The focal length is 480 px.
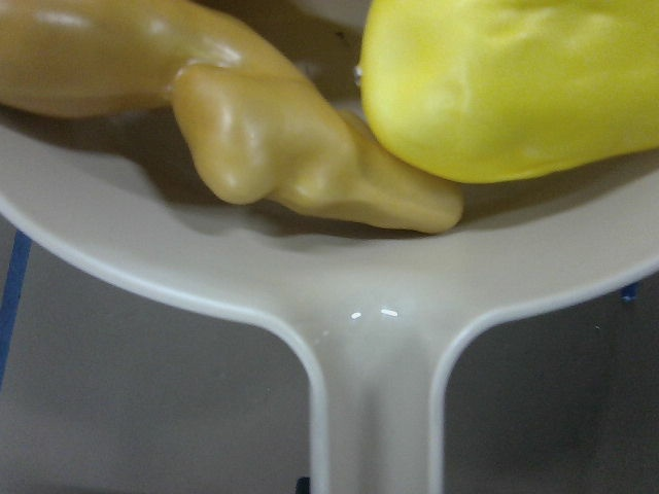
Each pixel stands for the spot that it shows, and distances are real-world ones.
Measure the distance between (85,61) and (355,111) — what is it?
0.09 meters

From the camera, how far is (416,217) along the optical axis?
13.6 centimetres

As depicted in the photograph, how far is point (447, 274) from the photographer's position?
0.423 feet

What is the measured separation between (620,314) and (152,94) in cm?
33.6

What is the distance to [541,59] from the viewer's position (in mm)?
100

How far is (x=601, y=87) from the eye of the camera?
0.10 m

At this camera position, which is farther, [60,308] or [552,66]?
[60,308]

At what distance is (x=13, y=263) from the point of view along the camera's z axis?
0.978 feet

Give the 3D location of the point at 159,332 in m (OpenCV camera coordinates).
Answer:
(-0.109, 0.053, 0.306)

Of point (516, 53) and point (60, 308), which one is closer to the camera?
point (516, 53)

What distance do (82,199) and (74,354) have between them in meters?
0.22

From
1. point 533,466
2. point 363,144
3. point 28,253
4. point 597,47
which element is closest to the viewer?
point 597,47

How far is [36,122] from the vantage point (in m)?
0.13

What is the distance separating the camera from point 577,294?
0.11 m

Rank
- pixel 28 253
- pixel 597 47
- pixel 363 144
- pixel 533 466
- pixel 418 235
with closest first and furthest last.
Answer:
1. pixel 597 47
2. pixel 363 144
3. pixel 418 235
4. pixel 28 253
5. pixel 533 466

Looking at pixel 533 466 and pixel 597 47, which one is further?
pixel 533 466

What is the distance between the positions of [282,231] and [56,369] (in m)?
0.24

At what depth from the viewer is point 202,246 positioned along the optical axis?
0.13 meters

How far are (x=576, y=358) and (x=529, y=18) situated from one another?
11.56 inches

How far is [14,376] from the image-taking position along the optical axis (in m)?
0.30

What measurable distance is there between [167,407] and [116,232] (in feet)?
0.72

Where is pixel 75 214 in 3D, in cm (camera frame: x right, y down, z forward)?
(-6.2, -0.9, 11.7)

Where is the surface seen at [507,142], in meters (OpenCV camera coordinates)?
(0.041, -0.025, 0.110)
